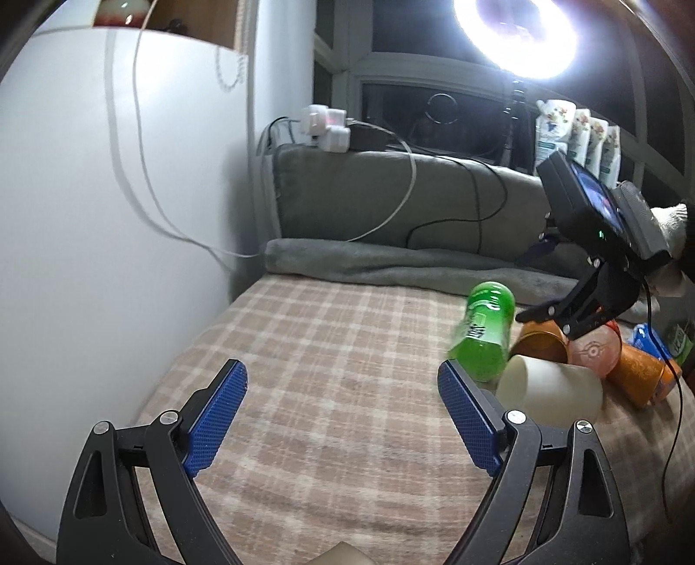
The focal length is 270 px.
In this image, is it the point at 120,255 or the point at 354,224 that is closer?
the point at 120,255

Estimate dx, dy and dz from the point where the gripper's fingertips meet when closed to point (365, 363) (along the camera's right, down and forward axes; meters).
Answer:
(0.024, 0.043, 0.139)

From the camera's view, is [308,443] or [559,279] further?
[559,279]

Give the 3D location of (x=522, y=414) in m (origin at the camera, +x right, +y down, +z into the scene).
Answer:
(0.060, 0.042, 0.067)

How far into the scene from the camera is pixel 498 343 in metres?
0.22

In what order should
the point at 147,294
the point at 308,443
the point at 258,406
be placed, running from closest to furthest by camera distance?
the point at 308,443
the point at 258,406
the point at 147,294

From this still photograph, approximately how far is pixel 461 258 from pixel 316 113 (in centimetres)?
31.5

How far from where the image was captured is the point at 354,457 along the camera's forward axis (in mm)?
179

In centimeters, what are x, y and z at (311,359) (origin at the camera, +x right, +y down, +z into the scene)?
(-3.3, 7.4, 27.5)

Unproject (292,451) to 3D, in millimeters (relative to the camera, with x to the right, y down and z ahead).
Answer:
(-40, 129, 182)

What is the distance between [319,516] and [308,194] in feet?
1.40

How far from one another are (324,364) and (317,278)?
0.595 feet

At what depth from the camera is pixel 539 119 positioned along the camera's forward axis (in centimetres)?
42.5

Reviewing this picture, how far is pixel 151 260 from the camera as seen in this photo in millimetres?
255

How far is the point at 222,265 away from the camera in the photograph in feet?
1.33

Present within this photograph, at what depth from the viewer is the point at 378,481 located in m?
0.16

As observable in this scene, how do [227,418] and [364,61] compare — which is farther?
[364,61]

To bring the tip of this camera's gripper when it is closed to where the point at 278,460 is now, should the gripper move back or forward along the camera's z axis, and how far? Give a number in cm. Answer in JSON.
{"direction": "forward", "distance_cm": 4.3}

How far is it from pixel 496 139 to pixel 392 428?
47.53 inches

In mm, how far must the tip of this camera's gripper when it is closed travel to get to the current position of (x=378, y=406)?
122

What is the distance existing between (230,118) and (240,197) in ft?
0.46

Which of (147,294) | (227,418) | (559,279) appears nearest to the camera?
(227,418)

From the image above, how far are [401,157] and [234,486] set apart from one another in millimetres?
439

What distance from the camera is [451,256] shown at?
39.5 cm

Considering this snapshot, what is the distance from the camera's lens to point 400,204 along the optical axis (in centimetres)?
38.8

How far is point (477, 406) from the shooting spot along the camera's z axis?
7.6 cm

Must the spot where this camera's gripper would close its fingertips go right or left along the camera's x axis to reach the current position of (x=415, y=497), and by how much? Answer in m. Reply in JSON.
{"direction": "right", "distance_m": 0.053}
